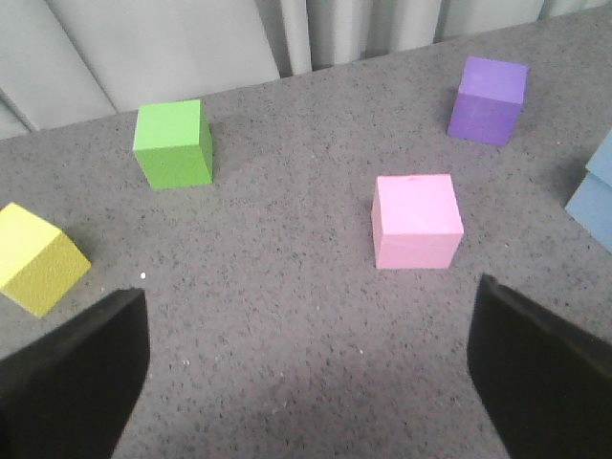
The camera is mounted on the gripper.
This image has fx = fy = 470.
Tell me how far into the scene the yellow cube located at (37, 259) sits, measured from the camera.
36.7 centimeters
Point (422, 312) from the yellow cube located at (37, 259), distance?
30.8 centimeters
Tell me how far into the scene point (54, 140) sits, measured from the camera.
52.4 centimeters
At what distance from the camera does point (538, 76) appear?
54.7 centimeters
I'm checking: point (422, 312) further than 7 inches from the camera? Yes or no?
Yes
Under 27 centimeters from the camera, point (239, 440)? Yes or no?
No
